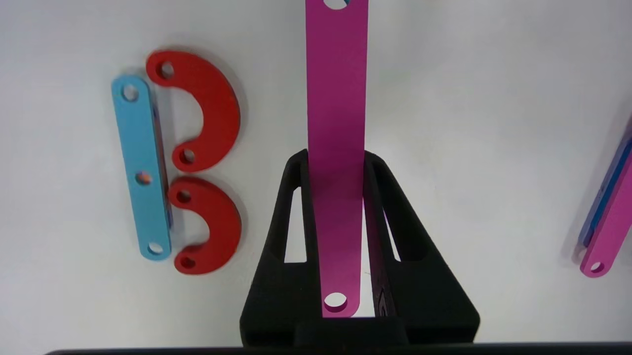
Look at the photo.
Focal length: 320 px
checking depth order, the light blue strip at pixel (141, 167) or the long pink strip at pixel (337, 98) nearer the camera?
The long pink strip is in front.

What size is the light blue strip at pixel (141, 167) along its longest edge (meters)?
Looks like 0.120 meters.

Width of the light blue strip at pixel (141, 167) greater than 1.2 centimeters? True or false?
True.

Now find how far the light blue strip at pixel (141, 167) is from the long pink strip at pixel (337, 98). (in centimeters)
Approximately 13.8 centimeters.

